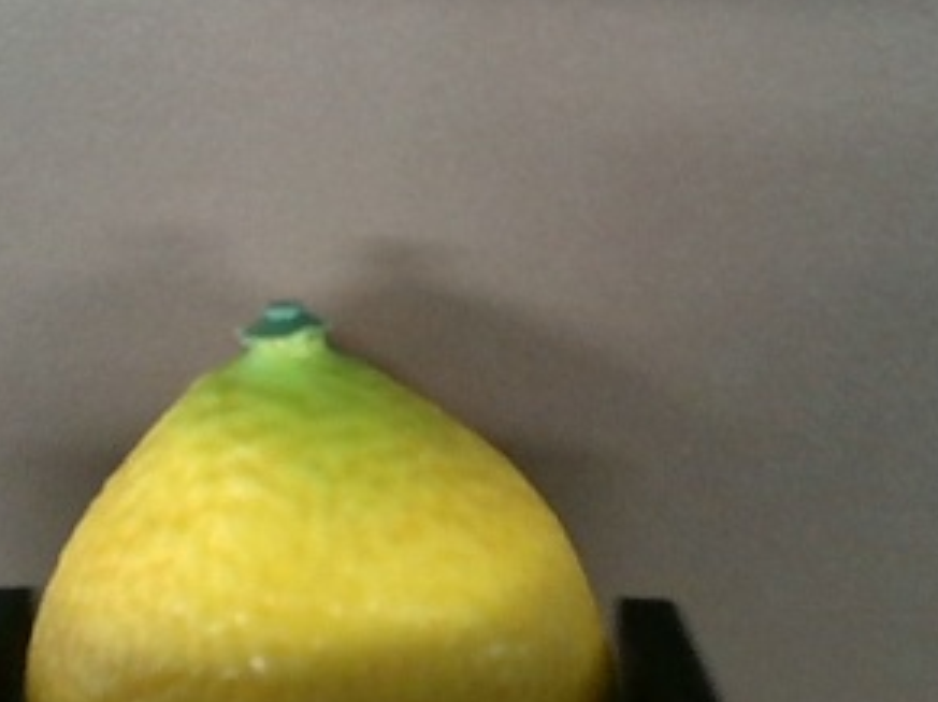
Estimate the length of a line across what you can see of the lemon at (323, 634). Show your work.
Actual size: about 5.9 cm
Edges: (33, 634), (601, 634)
Size in the image = 601 - 33 = 568 px
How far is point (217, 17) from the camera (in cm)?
14.8
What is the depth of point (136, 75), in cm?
15.0
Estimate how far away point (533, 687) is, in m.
0.123
